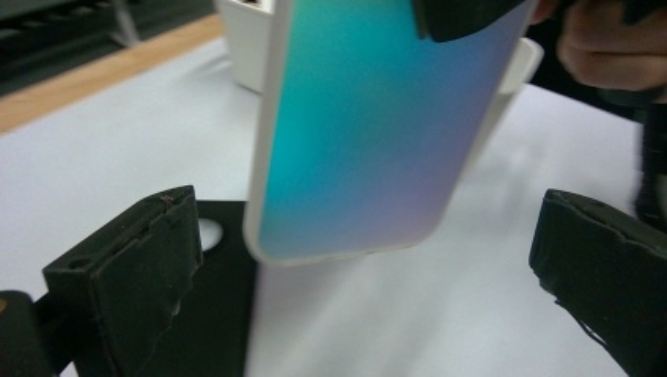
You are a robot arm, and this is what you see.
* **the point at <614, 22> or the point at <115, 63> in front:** point at <614, 22>
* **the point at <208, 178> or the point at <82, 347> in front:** point at <82, 347>
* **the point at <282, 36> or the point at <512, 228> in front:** point at <282, 36>
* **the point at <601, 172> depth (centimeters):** 31.7
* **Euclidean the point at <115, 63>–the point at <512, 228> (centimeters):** 48.1
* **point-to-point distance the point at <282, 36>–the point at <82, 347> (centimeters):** 7.6
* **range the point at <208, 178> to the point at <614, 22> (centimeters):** 26.6
